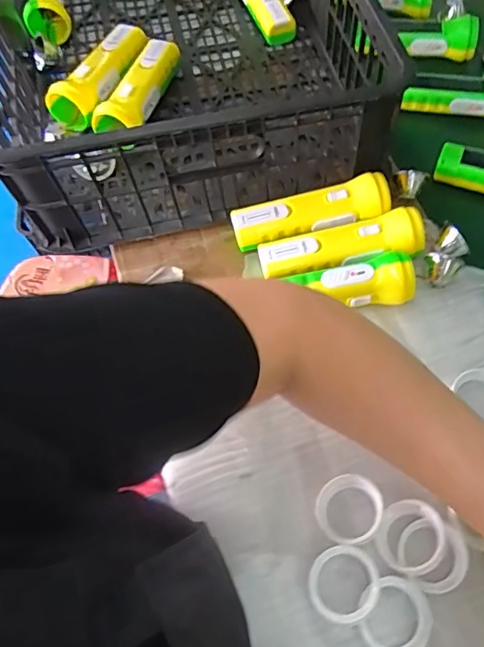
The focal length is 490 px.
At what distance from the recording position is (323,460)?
0.414 metres

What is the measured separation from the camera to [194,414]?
0.267m

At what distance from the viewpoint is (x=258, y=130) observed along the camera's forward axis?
44.1 centimetres

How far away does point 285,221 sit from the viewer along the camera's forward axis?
49.3 cm

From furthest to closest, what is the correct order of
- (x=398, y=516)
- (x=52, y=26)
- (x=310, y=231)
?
(x=52, y=26), (x=310, y=231), (x=398, y=516)

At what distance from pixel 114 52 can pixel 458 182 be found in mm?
416

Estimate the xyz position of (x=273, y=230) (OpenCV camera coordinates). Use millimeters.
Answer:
(41, -92, 494)

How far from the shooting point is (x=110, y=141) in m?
0.418

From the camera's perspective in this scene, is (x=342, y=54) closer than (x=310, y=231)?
No

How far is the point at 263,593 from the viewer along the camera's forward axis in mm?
370

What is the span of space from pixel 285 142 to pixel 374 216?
15.8 cm

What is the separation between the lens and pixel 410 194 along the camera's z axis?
0.513 meters

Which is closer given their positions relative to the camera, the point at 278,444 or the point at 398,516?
the point at 398,516

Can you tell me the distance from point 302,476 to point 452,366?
0.174 m

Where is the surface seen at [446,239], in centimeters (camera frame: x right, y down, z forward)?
(21.1, -8.2, 46.6)

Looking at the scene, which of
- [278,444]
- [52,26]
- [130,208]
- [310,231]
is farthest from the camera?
[52,26]

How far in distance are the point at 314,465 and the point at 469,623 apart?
16.7 cm

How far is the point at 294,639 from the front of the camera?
355 millimetres

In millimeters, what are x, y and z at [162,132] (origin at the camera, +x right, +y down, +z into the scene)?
(-57, -156, 422)

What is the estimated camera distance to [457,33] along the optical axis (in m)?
0.578

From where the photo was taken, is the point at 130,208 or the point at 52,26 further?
the point at 52,26

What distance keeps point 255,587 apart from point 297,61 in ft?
1.956

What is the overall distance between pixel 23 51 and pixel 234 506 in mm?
547
